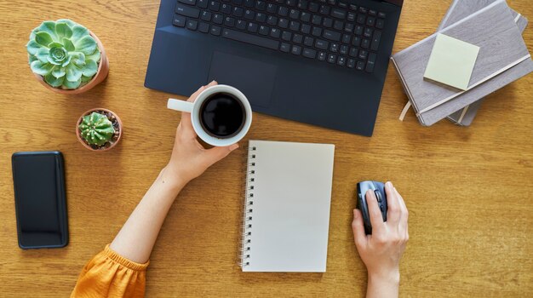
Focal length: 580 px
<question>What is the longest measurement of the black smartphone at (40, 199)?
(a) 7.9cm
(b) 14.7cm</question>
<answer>(b)</answer>
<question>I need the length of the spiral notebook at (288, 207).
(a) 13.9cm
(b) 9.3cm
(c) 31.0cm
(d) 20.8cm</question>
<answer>(d)</answer>
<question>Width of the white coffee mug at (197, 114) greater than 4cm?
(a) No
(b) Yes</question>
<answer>(b)</answer>
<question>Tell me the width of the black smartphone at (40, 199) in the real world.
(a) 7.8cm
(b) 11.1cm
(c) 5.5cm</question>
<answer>(a)</answer>
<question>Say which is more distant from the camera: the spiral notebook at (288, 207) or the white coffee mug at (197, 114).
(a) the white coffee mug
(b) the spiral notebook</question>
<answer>(b)</answer>
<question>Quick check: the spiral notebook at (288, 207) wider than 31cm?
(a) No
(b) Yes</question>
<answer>(a)</answer>
